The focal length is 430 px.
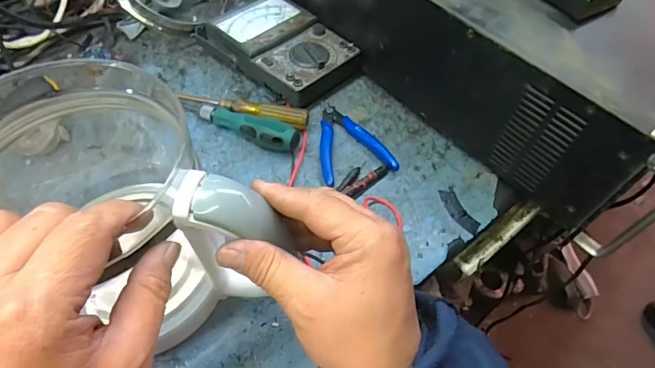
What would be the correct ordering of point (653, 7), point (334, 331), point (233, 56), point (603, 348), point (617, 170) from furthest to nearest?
1. point (603, 348)
2. point (233, 56)
3. point (653, 7)
4. point (617, 170)
5. point (334, 331)

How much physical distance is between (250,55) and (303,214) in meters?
0.306

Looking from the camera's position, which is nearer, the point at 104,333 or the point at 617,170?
the point at 104,333

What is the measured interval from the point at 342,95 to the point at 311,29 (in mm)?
93

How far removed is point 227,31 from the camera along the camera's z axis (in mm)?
533

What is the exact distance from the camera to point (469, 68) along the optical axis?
0.415m

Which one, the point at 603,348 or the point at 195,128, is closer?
the point at 195,128

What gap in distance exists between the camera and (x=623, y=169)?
34.5cm

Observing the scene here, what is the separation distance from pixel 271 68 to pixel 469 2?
220 millimetres

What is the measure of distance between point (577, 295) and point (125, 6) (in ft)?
4.246

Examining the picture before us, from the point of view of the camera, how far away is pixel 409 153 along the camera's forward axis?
1.594 feet

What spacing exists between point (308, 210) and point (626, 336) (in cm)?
131.8

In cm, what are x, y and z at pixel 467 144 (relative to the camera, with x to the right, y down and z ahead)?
(15.4, -4.4, 47.5)

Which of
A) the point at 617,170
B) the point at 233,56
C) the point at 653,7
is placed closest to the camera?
the point at 617,170

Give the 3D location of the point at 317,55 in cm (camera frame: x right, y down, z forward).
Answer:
(-1.1, -15.2, 50.7)

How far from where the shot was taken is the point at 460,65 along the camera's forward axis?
1.384ft

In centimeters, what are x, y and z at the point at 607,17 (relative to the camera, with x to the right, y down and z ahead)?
(26.6, -15.8, 41.0)

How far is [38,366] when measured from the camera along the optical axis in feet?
0.543

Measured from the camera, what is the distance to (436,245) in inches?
16.52

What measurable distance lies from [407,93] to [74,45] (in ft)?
1.427

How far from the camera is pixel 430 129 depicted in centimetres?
50.7

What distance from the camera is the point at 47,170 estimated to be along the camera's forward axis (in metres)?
0.453
